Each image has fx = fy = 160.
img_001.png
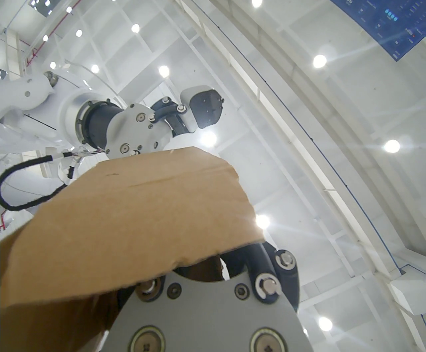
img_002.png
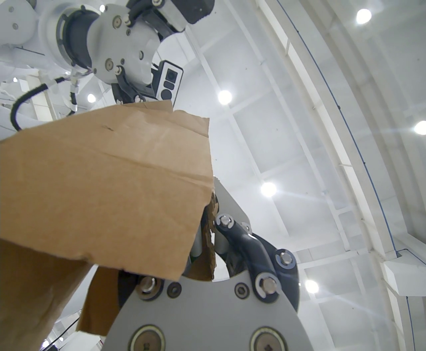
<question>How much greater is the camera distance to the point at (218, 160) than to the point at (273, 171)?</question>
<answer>About 2.4 feet.</answer>
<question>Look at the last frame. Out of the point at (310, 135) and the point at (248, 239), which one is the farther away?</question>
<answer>The point at (310, 135).</answer>
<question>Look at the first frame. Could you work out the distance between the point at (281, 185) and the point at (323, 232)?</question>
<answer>About 5.3 feet.</answer>
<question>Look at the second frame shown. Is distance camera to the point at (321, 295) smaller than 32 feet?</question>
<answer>Yes.</answer>
